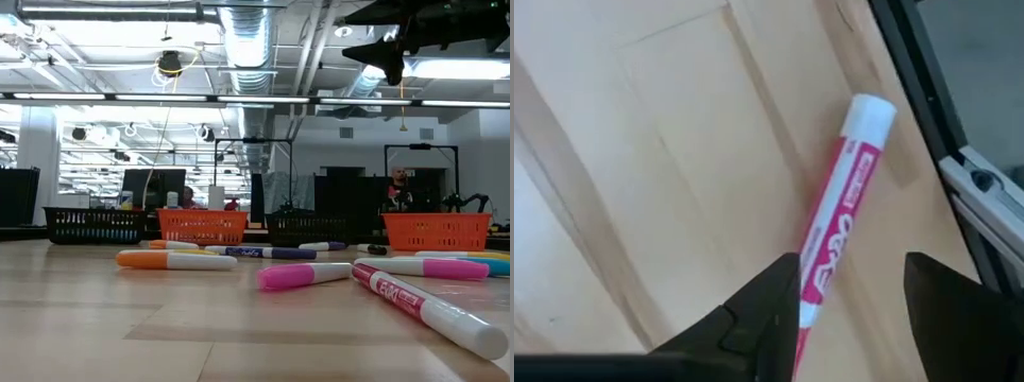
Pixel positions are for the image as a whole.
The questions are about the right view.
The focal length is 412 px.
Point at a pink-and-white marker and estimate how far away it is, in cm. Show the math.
Pixel: (838, 229)
Endpoints: (808, 227), (846, 241)
Size in the image = √((846 - 808)² + (241 - 227)²) = 40 px
Actual size ≈ 1.6 cm
Depth = focal length · actual size / size in the image = 412 · 1.6 / 40 = 16.5 cm
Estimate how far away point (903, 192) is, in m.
0.180
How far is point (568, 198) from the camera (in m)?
0.136
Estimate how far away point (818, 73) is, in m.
0.162
